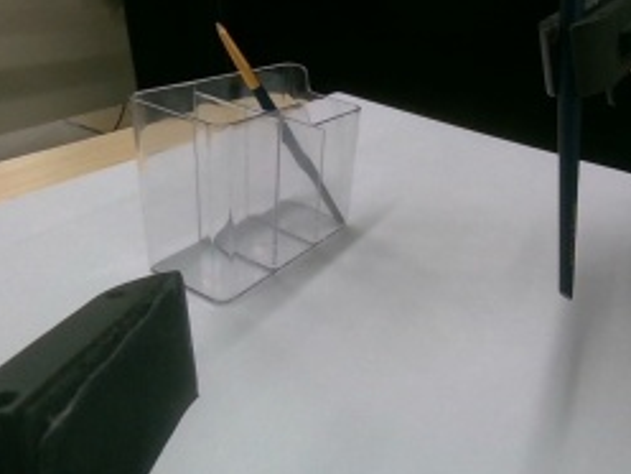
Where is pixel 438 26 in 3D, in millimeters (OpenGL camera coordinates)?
(228, 388, -1007)

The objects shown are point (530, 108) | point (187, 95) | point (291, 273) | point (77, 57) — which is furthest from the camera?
point (77, 57)

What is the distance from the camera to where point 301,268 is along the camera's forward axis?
34.4cm

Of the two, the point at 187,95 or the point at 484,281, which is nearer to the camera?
the point at 187,95

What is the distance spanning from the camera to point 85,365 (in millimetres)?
69

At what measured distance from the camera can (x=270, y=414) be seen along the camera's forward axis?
241 mm

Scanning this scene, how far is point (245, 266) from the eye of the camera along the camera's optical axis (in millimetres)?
310

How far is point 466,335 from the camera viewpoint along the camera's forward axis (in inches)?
11.54

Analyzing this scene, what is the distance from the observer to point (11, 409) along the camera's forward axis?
0.060 metres

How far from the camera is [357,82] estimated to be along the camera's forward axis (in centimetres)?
119.9

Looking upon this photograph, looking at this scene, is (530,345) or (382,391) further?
(530,345)

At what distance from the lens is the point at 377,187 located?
455 millimetres

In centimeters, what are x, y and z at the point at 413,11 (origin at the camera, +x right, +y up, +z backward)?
(18.6, 42.5, -103.8)

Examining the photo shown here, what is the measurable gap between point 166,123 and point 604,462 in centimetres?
25.1

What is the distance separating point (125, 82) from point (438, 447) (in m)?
1.780

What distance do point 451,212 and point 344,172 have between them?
0.107m

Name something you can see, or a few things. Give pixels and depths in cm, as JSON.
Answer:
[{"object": "held brush", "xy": [566, 151], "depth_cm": 18.0}, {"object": "holder", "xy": [245, 189], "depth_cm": 28.6}]

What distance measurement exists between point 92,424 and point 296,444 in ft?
0.566
